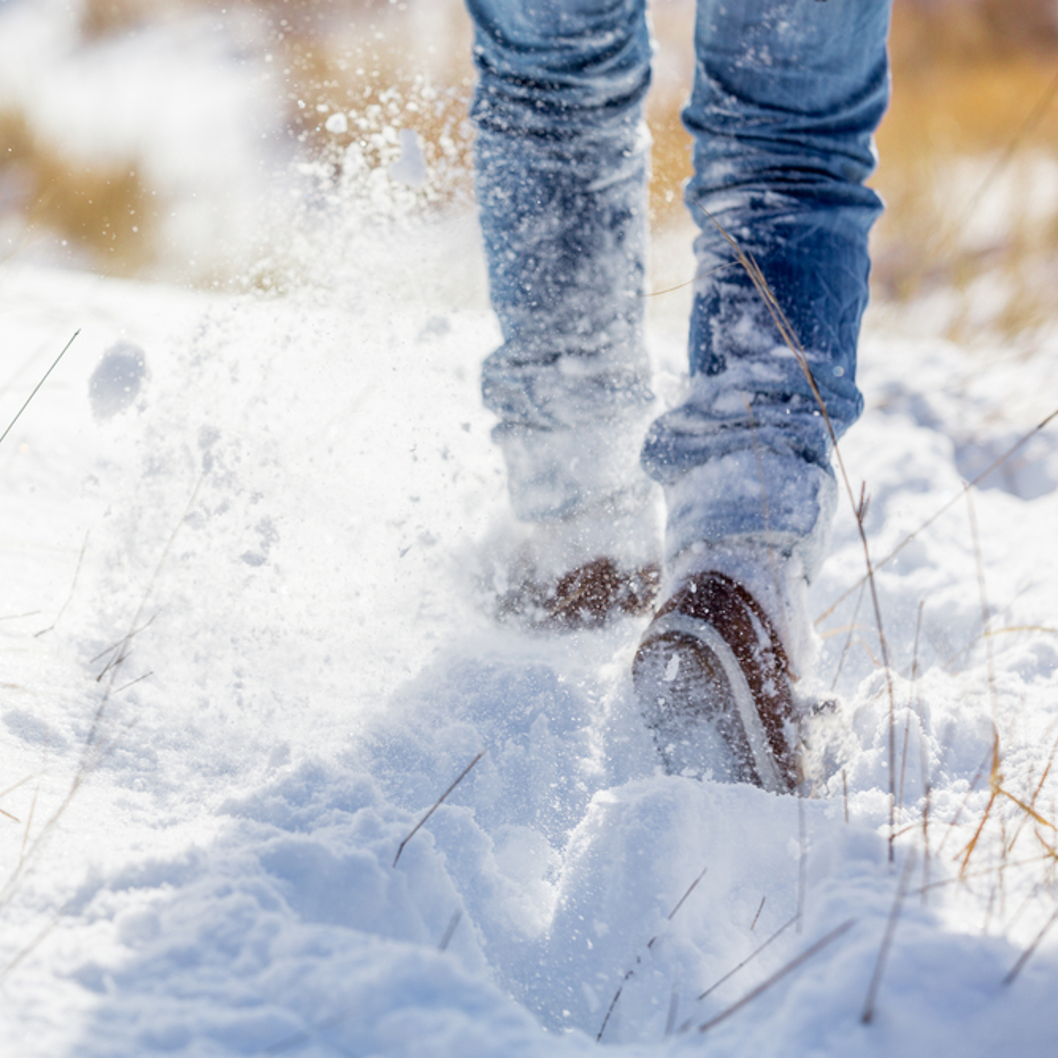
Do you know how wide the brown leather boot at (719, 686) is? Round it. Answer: ~12 centimeters
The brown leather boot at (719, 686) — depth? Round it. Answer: ~89 centimeters
